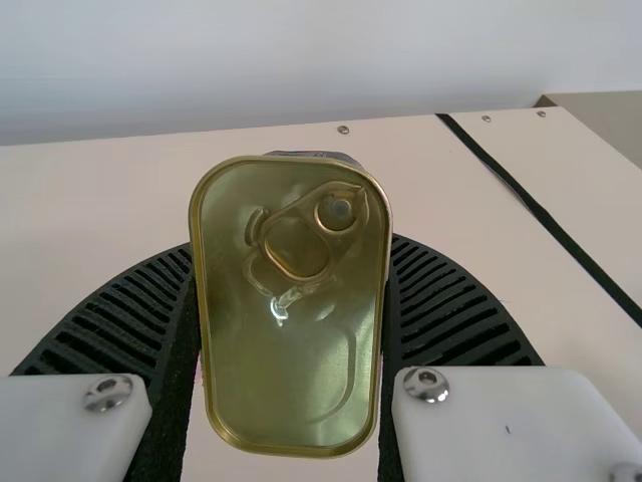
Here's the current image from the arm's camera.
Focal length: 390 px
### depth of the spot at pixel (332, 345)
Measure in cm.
Somewhere near 11.0 cm.

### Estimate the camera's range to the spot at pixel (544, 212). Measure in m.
That's 0.471 m.

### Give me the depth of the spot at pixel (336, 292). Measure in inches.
Roughly 4.2 in.

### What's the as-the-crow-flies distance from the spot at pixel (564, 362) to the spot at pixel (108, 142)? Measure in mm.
Approximately 459 mm.

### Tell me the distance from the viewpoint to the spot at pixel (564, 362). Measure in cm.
It's about 33.8 cm away.

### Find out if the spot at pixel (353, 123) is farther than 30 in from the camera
No

